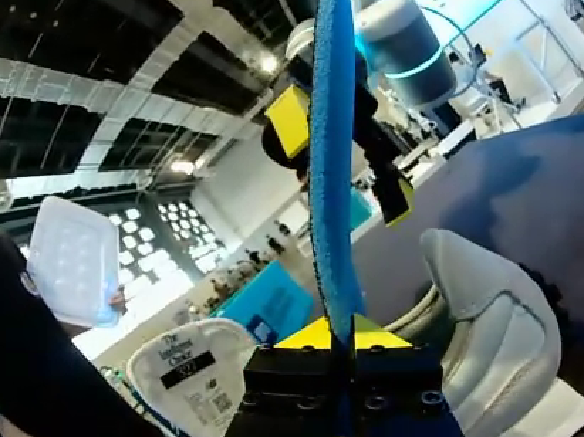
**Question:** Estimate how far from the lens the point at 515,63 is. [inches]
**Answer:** 95.8

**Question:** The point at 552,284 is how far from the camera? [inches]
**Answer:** 6.2

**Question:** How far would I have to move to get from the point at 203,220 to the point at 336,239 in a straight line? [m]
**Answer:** 9.116

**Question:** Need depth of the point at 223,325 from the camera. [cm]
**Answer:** 16.8

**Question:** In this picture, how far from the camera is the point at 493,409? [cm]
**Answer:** 8.1

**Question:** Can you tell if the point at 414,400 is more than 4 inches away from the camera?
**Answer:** No

